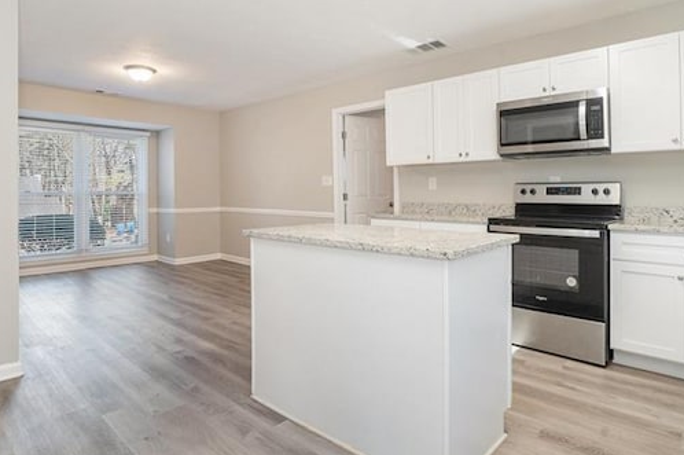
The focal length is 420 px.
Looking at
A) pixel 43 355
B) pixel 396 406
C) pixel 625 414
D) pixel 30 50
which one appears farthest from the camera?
pixel 30 50

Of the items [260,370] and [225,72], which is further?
[225,72]

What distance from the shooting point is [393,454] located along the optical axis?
5.76ft

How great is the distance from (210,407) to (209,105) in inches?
207

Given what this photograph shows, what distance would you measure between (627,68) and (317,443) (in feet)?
9.87

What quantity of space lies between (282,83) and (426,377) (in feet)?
14.4

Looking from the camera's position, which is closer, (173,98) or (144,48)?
(144,48)

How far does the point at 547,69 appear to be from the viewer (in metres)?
3.18

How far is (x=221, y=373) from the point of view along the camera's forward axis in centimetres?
268

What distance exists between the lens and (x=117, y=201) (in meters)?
6.58

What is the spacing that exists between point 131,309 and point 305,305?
108 inches

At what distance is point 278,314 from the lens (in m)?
2.20

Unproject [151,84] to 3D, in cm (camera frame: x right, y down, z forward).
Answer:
(-240, -180, 512)

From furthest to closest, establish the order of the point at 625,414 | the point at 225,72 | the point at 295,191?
1. the point at 295,191
2. the point at 225,72
3. the point at 625,414

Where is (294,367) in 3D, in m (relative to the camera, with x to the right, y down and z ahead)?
(-0.24, 0.69, 2.13)

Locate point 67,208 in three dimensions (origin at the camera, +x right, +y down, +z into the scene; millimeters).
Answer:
(-4034, -288, 6044)

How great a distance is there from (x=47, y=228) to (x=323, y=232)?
18.3 feet

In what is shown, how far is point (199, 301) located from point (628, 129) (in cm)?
397

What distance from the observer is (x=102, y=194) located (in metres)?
6.37

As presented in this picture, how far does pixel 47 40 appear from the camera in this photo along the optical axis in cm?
353

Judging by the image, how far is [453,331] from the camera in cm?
160

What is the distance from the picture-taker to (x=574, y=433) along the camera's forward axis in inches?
81.8

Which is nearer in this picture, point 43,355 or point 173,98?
point 43,355
